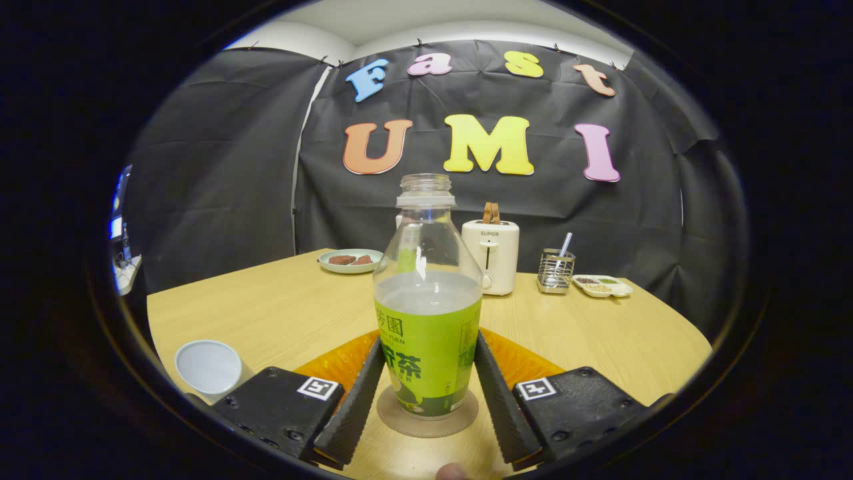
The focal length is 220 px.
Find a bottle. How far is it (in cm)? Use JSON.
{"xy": [428, 275], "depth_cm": 10.5}
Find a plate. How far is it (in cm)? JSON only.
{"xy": [342, 269], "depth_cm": 53.4}
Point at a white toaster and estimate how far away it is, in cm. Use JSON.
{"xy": [490, 239], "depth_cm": 40.7}
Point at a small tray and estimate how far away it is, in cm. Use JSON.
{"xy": [588, 281], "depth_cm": 43.8}
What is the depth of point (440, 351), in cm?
10.2
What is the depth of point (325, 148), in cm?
82.4
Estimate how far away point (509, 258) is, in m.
0.408
